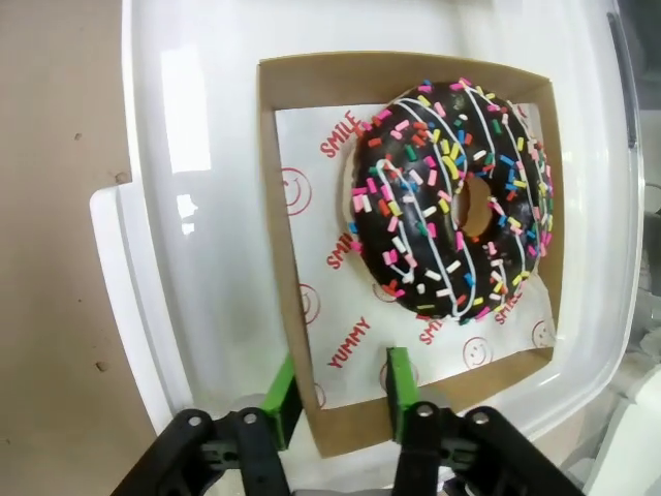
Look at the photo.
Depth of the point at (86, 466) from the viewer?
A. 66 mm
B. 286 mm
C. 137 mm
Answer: C
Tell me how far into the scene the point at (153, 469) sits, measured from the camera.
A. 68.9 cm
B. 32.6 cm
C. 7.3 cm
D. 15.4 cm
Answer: C
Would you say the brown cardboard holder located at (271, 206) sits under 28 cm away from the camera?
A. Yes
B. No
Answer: A
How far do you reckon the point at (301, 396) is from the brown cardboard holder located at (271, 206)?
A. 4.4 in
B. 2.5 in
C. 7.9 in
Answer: B
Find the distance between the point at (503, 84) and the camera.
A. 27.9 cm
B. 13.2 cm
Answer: B
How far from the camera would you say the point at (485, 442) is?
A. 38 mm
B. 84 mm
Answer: B
